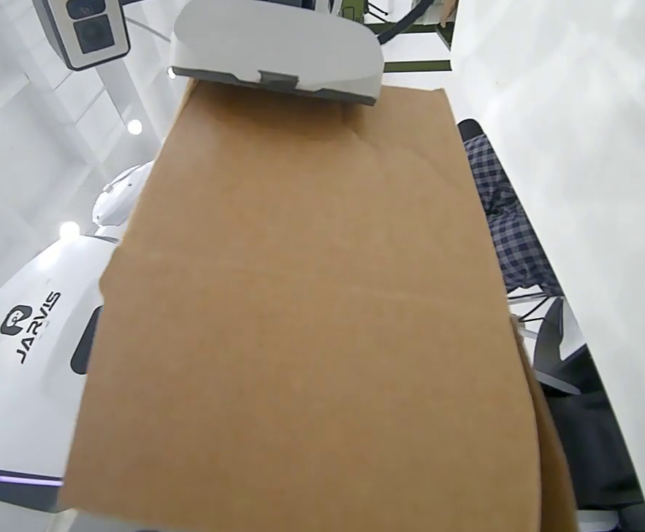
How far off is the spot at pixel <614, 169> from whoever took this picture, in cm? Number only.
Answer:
23.8
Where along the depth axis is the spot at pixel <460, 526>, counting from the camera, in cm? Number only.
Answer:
5.7
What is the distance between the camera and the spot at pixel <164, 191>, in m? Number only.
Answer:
0.075
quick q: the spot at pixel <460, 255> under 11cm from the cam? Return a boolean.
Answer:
true
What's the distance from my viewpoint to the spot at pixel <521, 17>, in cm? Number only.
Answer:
31.5
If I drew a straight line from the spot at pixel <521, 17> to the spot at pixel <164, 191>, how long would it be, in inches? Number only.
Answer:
16.1
